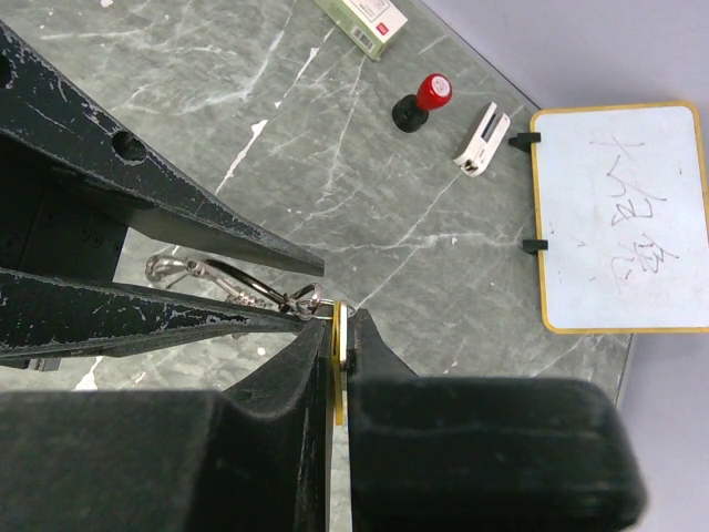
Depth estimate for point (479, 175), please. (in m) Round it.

Looks like 0.57 meters.

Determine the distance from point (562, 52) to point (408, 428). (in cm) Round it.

My estimate is 68 centimeters.

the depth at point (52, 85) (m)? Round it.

0.10 meters, roughly.

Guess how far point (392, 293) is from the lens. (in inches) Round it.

Its depth is about 19 inches.

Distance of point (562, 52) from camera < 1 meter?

Yep

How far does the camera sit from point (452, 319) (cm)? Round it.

Roughly 52 centimeters.

